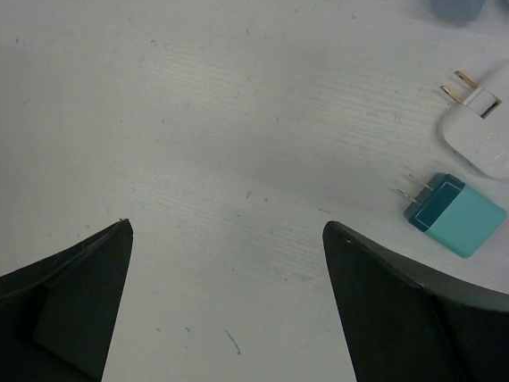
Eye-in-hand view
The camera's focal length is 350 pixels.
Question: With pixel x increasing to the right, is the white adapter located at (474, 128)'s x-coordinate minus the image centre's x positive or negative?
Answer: Positive.

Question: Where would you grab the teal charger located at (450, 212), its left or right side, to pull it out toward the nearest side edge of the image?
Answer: Right.

